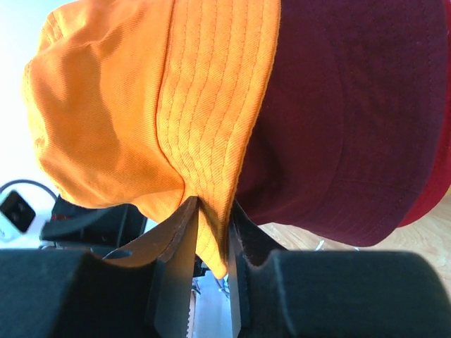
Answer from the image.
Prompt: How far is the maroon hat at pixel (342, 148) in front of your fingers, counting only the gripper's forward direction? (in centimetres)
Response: Looks like 2.9 cm.

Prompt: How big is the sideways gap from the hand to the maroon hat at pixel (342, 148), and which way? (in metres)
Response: Maybe 0.075 m to the right.

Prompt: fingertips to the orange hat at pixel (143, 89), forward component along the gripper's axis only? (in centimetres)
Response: I'd say 3.2 cm.

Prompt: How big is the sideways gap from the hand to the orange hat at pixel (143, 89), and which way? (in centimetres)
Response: Close to 3.2 cm to the left.

